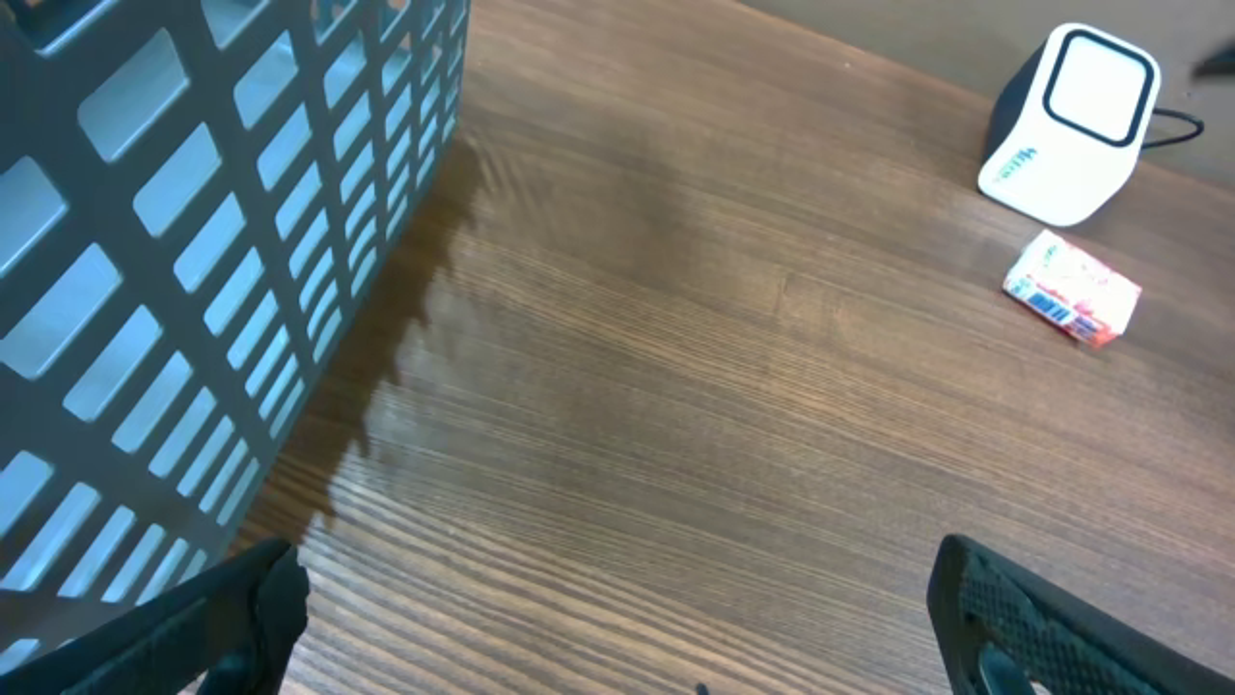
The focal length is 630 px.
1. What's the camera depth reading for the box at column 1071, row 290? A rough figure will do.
It's roughly 0.42 meters from the lens.
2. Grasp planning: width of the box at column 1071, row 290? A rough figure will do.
I'd estimate 0.05 meters.
